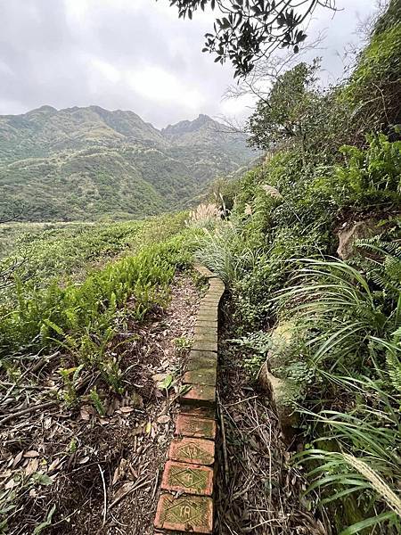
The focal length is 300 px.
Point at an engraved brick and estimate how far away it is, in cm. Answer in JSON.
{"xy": [187, 478], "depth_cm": 132.6}
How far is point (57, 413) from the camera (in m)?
1.656
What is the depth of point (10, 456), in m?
1.465
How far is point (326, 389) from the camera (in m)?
1.576
